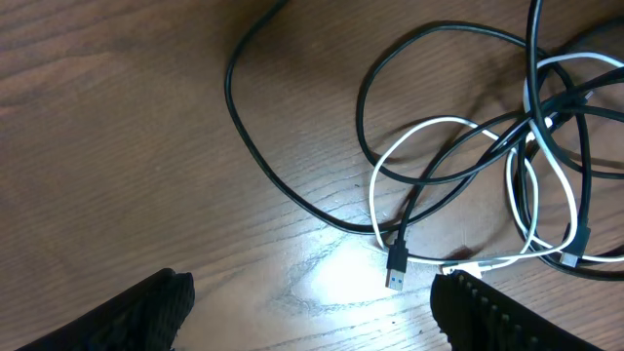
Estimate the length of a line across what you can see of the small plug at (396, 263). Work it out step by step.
Real size ≈ 3.5 cm
Opposite edges: (393, 289), (400, 239)
Size in the image = √((400 - 393)² + (289 - 239)²) = 50 px
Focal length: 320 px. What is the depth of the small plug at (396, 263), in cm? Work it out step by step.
Depth = focal length · real size / size in the image = 320 · 3.5 / 50 = 22.4 cm
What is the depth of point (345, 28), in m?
0.216
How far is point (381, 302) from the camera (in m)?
0.255
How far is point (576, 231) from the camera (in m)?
0.198
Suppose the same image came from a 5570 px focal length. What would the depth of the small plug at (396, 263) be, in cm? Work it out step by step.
Depth = focal length · real size / size in the image = 5570 · 3.5 / 50 = 389.9 cm
